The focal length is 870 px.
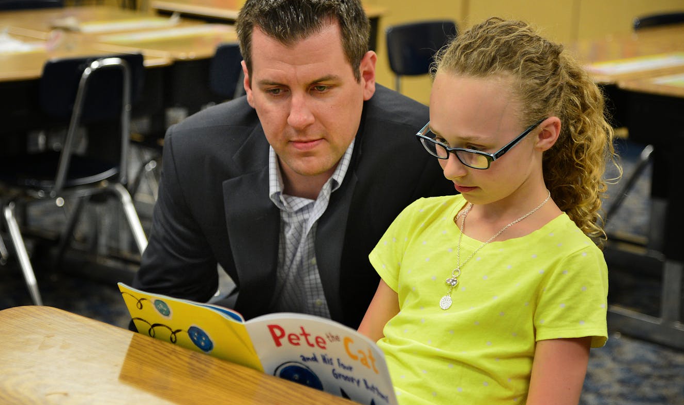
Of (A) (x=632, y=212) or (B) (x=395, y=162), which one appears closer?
(B) (x=395, y=162)

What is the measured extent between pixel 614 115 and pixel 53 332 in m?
2.39

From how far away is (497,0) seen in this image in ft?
20.3

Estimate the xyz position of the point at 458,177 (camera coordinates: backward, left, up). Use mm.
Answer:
(-1142, -154, 33)

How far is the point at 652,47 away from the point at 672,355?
1502 millimetres

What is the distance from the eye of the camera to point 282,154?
1.45m

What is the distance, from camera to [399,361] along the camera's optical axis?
1215 millimetres

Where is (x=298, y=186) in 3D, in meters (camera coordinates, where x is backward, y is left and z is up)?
(-1.64, 0.08, 0.03)

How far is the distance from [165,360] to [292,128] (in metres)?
0.46

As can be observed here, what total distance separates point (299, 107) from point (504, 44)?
1.21 feet

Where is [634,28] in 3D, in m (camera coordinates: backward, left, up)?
(-4.34, -1.47, 0.88)

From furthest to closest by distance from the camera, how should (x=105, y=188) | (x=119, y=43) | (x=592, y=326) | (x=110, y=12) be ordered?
(x=110, y=12) → (x=119, y=43) → (x=105, y=188) → (x=592, y=326)

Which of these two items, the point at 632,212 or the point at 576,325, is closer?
the point at 576,325

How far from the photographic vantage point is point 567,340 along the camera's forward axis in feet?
3.58

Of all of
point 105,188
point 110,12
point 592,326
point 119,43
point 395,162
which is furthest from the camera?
point 110,12

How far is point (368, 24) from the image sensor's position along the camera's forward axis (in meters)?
1.54

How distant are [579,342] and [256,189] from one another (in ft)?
2.31

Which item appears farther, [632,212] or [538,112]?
[632,212]

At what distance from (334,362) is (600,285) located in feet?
1.19

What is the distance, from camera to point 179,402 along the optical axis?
992 mm

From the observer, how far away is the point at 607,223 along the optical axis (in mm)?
3863

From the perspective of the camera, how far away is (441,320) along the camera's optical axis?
1.18 m

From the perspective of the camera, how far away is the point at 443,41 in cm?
373
